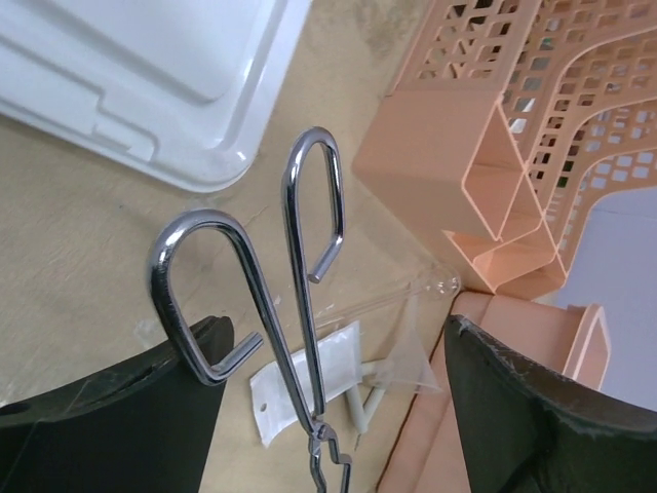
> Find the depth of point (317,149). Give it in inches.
11.3
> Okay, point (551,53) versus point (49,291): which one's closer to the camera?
point (49,291)
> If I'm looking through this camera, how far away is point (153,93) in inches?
7.6
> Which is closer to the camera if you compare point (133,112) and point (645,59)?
point (133,112)
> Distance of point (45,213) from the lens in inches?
7.3
